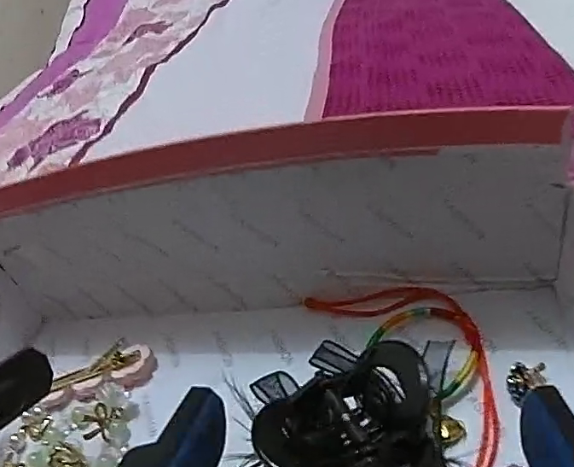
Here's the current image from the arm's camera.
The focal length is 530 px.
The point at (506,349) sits 17 centimeters from the camera.
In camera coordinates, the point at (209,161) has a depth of 18 centimeters.
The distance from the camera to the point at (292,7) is 62 centimeters.
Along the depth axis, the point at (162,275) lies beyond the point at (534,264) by 5 centimeters.
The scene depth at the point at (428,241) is 18 centimeters.
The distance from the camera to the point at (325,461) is 12 centimeters.
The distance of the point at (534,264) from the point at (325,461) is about 11 centimeters.
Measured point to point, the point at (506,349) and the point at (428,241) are 5 centimeters apart.
